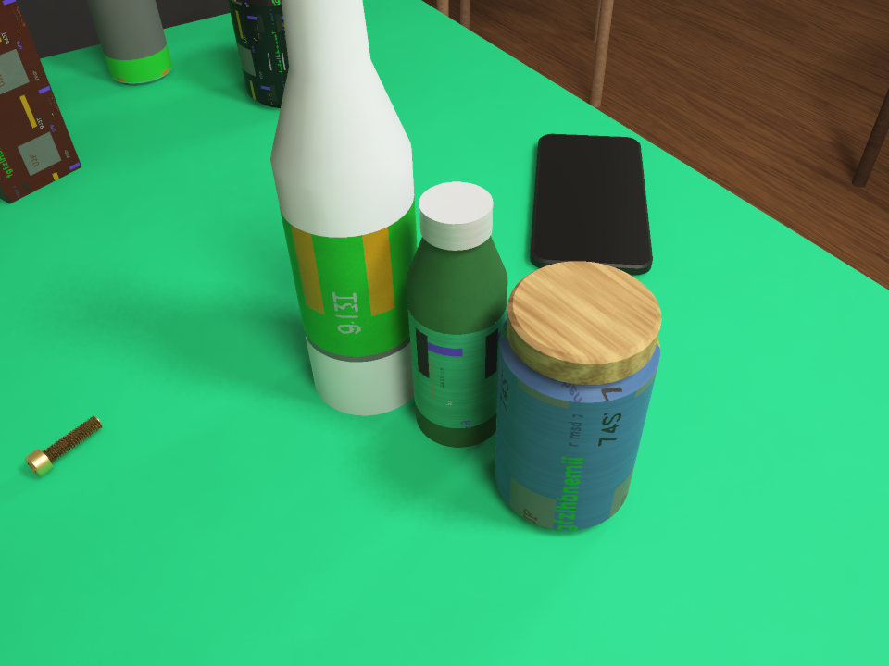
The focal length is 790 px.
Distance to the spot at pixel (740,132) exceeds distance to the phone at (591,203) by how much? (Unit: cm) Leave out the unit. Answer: 133.4
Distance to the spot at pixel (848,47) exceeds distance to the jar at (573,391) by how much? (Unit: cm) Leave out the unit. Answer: 188.8
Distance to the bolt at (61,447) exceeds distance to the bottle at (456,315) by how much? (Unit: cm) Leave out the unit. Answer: 5.7
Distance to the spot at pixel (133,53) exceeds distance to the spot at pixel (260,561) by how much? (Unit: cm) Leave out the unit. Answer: 31.4
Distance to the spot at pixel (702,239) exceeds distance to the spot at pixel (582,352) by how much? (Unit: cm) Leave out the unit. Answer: 23.0
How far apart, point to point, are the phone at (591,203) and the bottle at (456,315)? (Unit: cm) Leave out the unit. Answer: 23.3
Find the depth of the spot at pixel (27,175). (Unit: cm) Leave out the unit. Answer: 56.1
